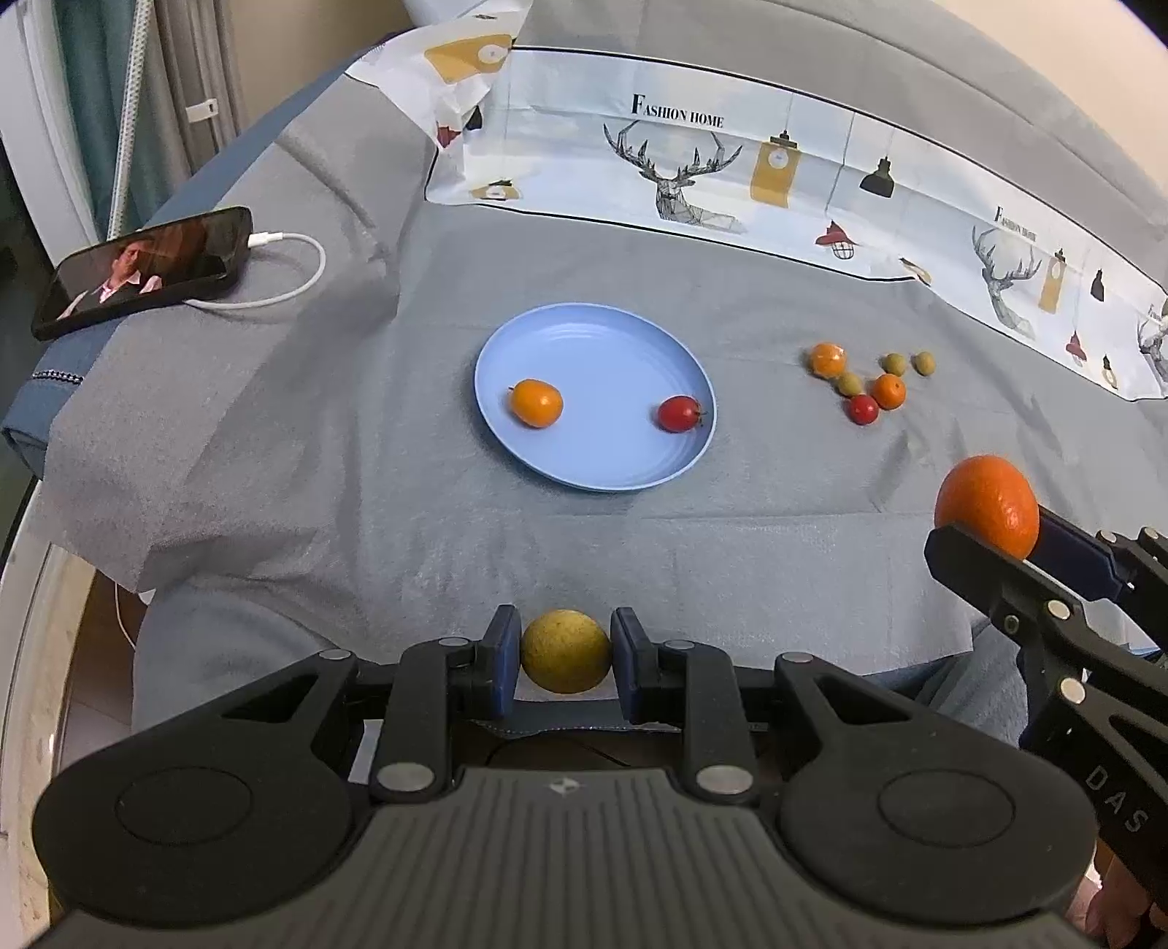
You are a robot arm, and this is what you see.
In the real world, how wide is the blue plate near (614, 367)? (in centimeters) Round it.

19

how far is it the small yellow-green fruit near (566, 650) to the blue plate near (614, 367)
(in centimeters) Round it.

35

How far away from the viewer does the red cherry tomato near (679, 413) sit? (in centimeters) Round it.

41

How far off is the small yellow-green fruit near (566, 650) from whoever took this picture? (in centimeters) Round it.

12

